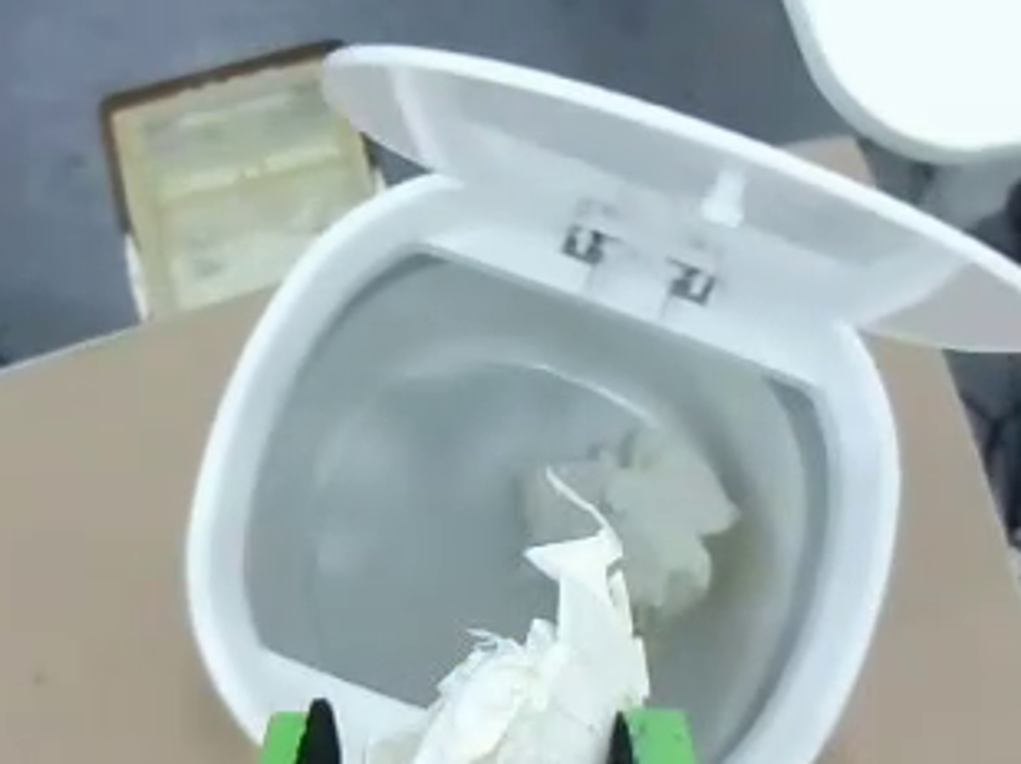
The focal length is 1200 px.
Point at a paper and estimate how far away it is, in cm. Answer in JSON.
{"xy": [657, 489], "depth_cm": 34.2}
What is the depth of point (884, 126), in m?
0.396
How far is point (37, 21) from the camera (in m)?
1.291
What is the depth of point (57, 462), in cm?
34.9
